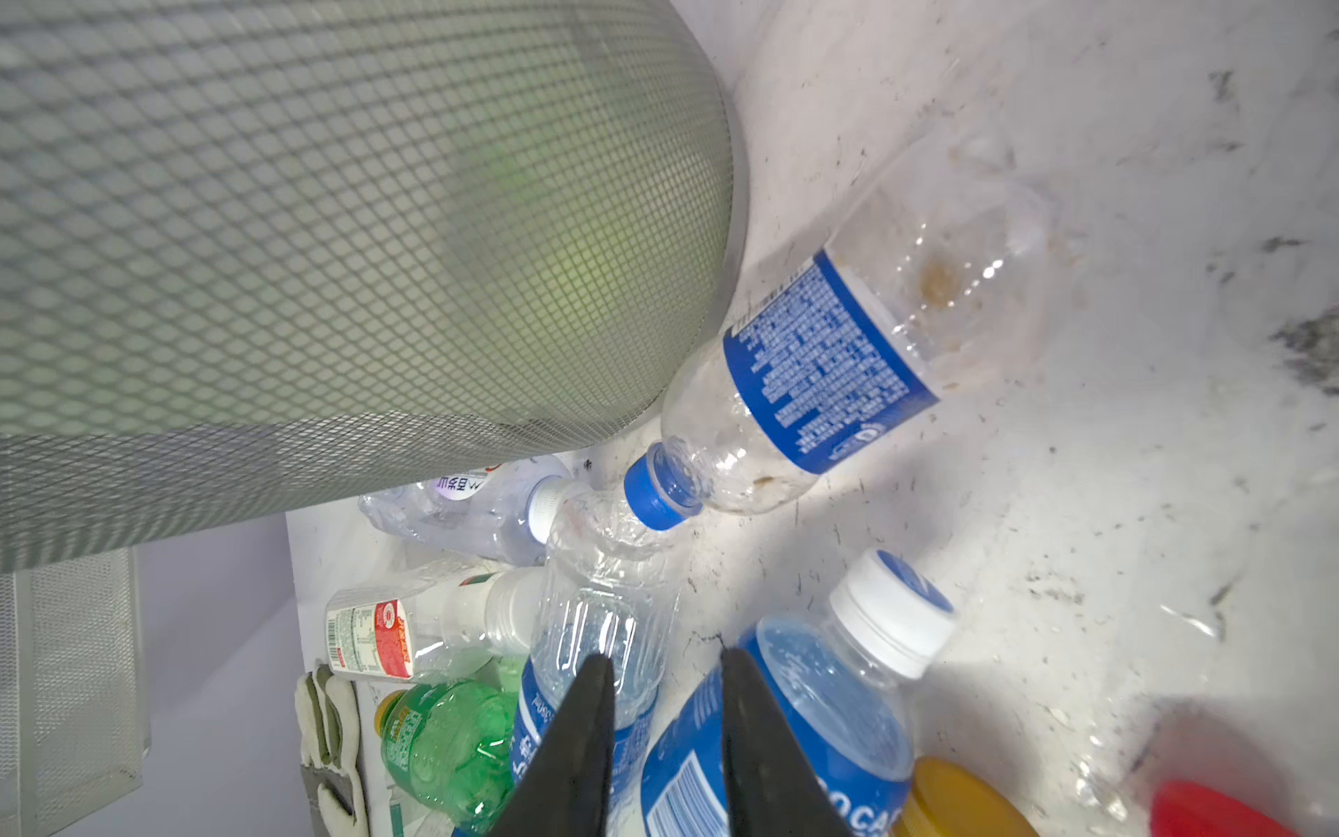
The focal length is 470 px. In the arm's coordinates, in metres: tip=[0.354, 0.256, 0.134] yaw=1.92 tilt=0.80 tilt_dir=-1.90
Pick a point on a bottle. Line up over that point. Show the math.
Bottle: at (844, 658)
Going straight down, the gripper lands at: (837, 542)
Gap right in the picture: about 0.016 m
Gap up in the picture: about -0.020 m
Picture right, in the arm's axes = (cos(yaw), sin(yaw)) = (cos(1.92), sin(1.92)) = (-0.342, 0.940)
Picture up, in the arm's axes = (-sin(yaw), cos(yaw)) = (-0.940, -0.342)
Move = gap right * picture right + gap up * picture up = 0.016 * (-0.342, 0.940) + (-0.020) * (-0.940, -0.342) = (0.013, 0.022) m
Goal = tip + move = (0.354, 0.256) + (0.013, 0.022) = (0.367, 0.278) m
Distance to move = sqrt(0.013^2 + 0.022^2) = 0.026 m
Lined up before the move (within 0.02 m)? 0.026 >= 0.02, so no
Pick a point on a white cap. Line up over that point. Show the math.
White cap: at (895, 612)
Going straight down, the gripper lands at: (837, 542)
Gap right in the picture: about 0.029 m
Gap up in the picture: about -0.004 m
Picture right, in the arm's axes = (cos(yaw), sin(yaw)) = (cos(1.92), sin(1.92)) = (-0.342, 0.940)
Picture up, in the arm's axes = (-sin(yaw), cos(yaw)) = (-0.940, -0.342)
Move = gap right * picture right + gap up * picture up = 0.029 * (-0.342, 0.940) + (-0.004) * (-0.940, -0.342) = (-0.006, 0.029) m
Goal = tip + move = (0.354, 0.256) + (-0.006, 0.029) = (0.348, 0.285) m
Distance to move = sqrt((-0.006)^2 + 0.029^2) = 0.030 m
Lined up before the move (within 0.02 m)? 0.030 >= 0.02, so no
